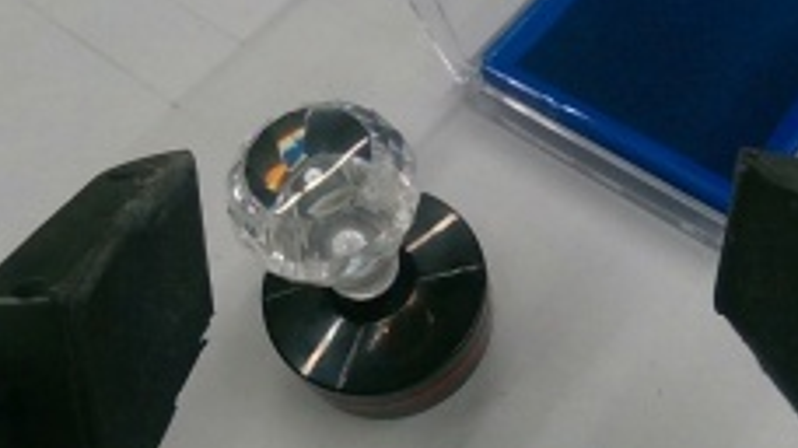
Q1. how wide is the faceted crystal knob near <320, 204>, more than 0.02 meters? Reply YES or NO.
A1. YES

